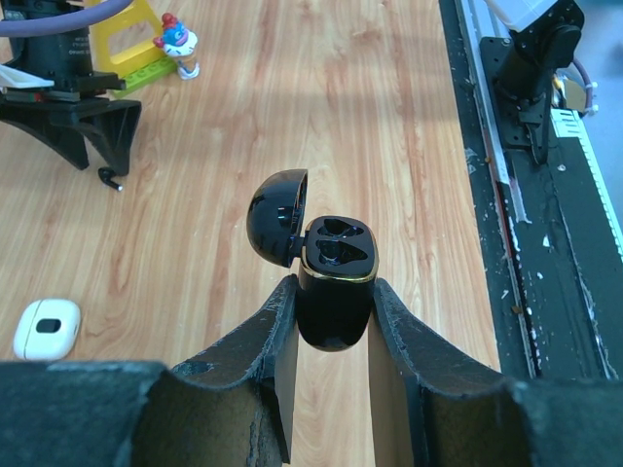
How far from the camera would you say the spot at (273,185) is? Answer: The depth is 118 millimetres.
camera to the spot at (407,354) distance pls Answer: The depth is 84 millimetres.
In this photo, does the spot at (344,197) lie less than 200 millimetres from the point the shot was taken from? Answer: no
Distance from camera to the spot at (37,279): does it exceed 600 millimetres? Answer: no
What distance separates the spot at (413,106) from the camera? Answer: Looks like 530 millimetres.
How far is the spot at (273,185) from the spot at (413,106)? Answer: My estimate is 460 millimetres.
